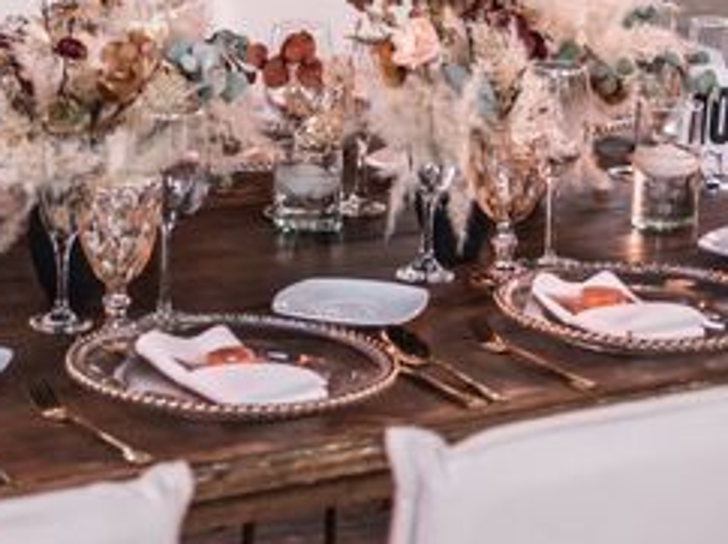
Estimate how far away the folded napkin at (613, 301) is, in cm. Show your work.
Edges: (531, 279), (705, 337)
True size ≈ 19.8 cm
Size in pixels = √((705 - 531)² + (337 - 279)²) = 183 px
Focal length ≈ 2610 px
Distance = focal length × true size / size in pixels = 2610 × 19.8 / 183 = 282.4 cm
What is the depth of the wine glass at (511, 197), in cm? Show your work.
Edges: (496, 133), (501, 280)
True size ≈ 17.0 cm
Size in pixels = √((501 - 496)² + (280 - 133)²) = 147 px
Distance = focal length × true size / size in pixels = 2610 × 17.0 / 147 = 301.8 cm
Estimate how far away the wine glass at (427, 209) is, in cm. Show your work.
Edges: (441, 162), (422, 284)
True size ≈ 14.4 cm
Size in pixels = √((441 - 422)² + (284 - 162)²) = 123 px
Distance = focal length × true size / size in pixels = 2610 × 14.4 / 123 = 305.6 cm
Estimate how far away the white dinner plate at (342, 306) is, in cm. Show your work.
Edges: (273, 296), (426, 309)
True size ≈ 16.9 cm
Size in pixels = √((426 - 273)² + (309 - 296)²) = 154 px
Distance = focal length × true size / size in pixels = 2610 × 16.9 / 154 = 286.4 cm
